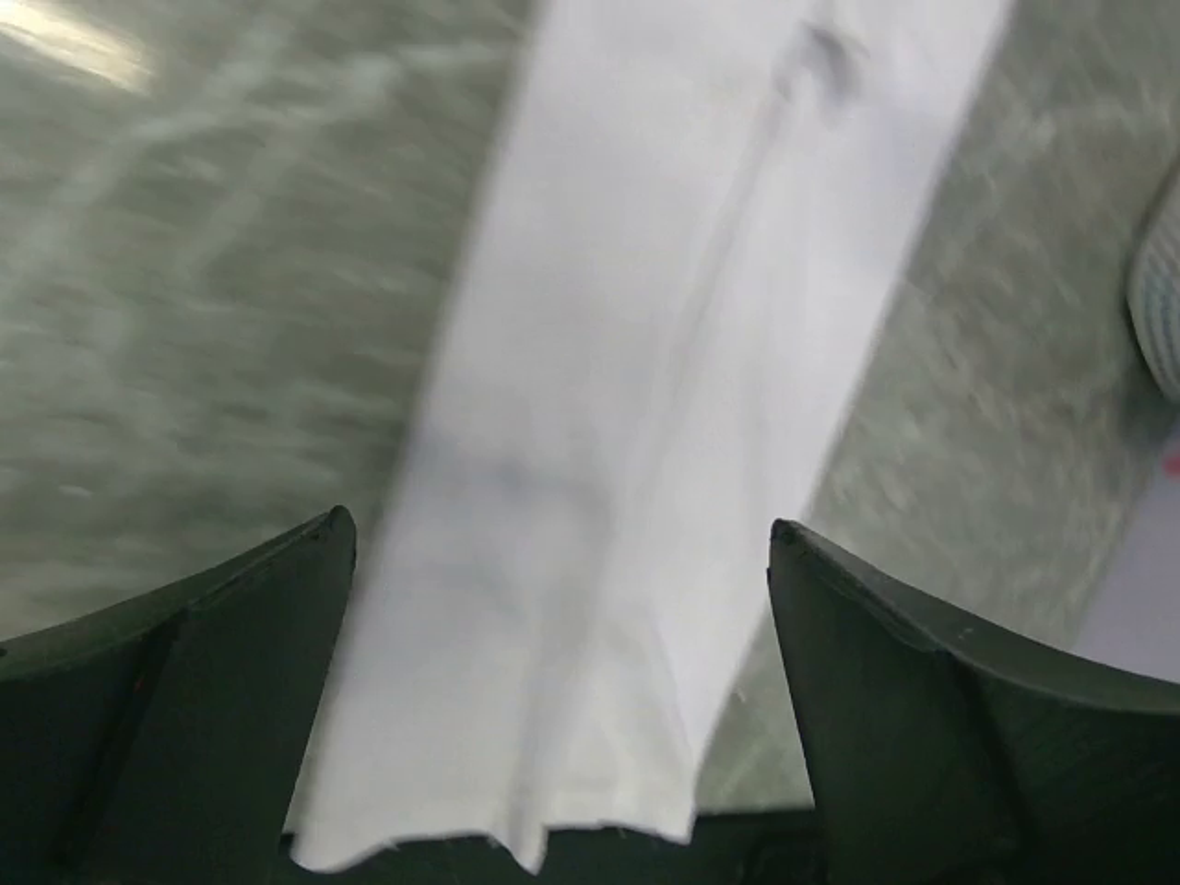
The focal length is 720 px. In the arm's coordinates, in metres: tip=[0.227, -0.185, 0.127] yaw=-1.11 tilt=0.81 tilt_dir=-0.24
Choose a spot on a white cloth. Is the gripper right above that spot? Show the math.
White cloth: pixel (697, 222)
Going straight down, the gripper lands at: (374, 410)
Error right in the picture ≈ 0.136 m
Error up in the picture ≈ 0.062 m
Picture right, in the arm's axes = (cos(yaw), sin(yaw)) = (cos(-1.11), sin(-1.11)) = (0.445, -0.896)
Picture up, in the arm's axes = (-sin(yaw), cos(yaw)) = (0.896, 0.445)
Move = error right * picture right + error up * picture up = 0.136 * (0.445, -0.896) + 0.062 * (0.896, 0.445) = (0.116, -0.094) m
Goal = tip + move = (0.227, -0.185) + (0.116, -0.094) = (0.343, -0.279) m
Distance to move = sqrt(0.116^2 + (-0.094)^2) = 0.149 m
Lined up (within 0.02 m)? 0.149 >= 0.02, so no
